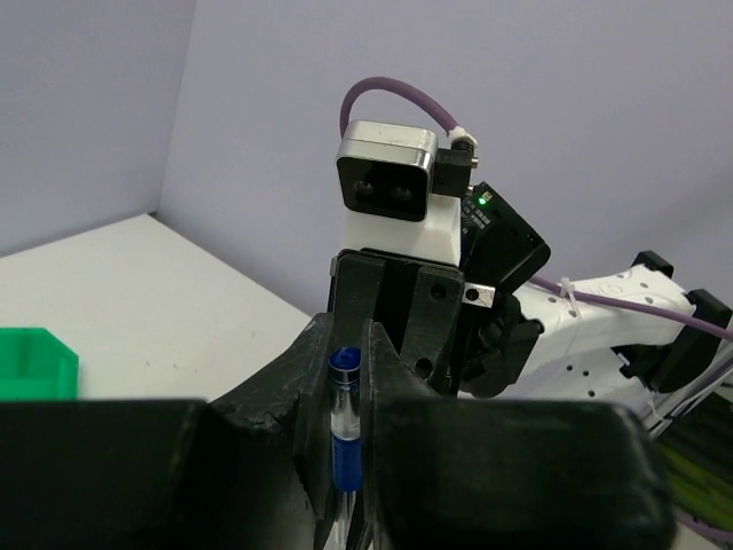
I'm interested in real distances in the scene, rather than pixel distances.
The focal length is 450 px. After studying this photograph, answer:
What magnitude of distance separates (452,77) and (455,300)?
1.831ft

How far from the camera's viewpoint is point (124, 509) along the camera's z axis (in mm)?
30

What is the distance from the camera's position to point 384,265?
202mm

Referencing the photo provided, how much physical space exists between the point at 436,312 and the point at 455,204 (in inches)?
2.20

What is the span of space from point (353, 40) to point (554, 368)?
55.1cm

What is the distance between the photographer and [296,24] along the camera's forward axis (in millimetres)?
707

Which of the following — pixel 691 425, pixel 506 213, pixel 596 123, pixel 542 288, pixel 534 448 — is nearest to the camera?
pixel 534 448

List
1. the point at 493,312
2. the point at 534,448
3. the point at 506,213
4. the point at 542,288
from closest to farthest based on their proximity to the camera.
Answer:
the point at 534,448 < the point at 506,213 < the point at 493,312 < the point at 542,288

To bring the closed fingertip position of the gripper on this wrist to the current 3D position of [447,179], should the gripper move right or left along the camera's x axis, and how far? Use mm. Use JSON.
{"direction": "right", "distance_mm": 42}

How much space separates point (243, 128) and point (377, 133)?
69.0 cm

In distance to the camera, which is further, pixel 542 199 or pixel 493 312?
pixel 542 199

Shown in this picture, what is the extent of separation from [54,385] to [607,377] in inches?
24.93

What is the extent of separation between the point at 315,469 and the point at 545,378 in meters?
0.476

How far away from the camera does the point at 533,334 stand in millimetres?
334

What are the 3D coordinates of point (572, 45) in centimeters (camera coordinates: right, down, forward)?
(27.1, -30.8, 58.6)

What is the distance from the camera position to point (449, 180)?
20.3cm

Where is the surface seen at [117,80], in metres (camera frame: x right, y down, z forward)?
(-0.391, -0.311, 0.697)

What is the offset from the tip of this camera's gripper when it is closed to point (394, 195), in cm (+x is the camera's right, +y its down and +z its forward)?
(1.9, -5.4, 5.3)

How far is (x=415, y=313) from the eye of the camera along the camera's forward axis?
196 mm

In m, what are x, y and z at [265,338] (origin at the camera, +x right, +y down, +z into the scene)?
(-0.172, 0.101, 0.763)

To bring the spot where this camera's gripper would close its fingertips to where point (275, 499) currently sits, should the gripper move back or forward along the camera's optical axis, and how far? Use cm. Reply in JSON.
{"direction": "back", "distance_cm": 8.6}

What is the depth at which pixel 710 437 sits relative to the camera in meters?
2.916

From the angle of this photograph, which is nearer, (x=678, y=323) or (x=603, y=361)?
(x=678, y=323)

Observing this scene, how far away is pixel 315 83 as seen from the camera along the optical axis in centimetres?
73.1

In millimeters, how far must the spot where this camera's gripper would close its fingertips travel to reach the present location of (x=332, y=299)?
64

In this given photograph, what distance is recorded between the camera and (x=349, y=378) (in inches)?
5.09
